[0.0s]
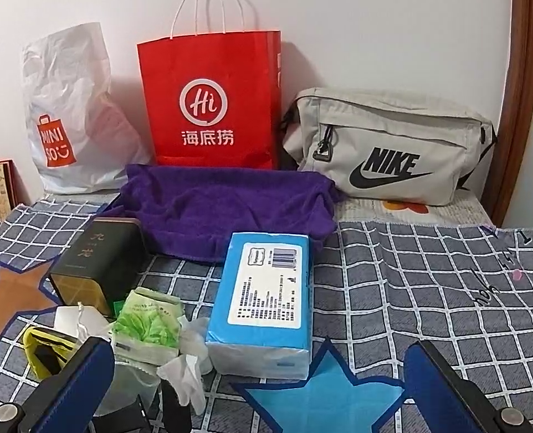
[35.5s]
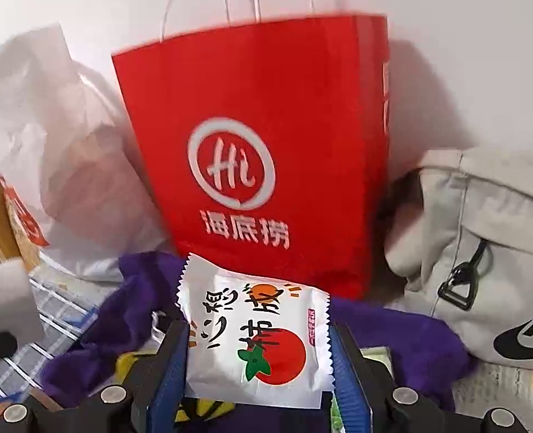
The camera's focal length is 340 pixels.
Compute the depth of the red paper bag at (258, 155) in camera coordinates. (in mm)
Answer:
270 millimetres
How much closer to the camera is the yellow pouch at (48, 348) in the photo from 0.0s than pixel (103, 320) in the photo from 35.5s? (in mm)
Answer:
71 millimetres
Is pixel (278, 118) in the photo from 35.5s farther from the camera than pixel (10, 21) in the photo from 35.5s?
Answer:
no
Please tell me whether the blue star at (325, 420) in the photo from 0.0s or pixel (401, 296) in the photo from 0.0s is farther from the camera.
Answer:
pixel (401, 296) in the photo from 0.0s
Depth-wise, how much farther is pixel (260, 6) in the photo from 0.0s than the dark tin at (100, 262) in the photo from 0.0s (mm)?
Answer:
212 millimetres
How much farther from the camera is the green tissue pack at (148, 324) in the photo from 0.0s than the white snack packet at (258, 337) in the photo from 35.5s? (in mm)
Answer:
137 millimetres
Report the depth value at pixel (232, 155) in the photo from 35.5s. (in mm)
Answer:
280 millimetres
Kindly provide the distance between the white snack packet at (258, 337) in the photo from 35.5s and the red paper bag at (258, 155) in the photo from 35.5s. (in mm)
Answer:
182 millimetres
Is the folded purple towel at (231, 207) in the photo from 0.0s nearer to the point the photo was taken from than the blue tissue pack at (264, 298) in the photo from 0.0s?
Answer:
no
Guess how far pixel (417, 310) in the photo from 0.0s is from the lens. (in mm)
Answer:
349 millimetres
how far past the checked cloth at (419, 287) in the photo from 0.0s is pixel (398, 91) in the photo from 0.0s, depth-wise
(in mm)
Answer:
218 millimetres
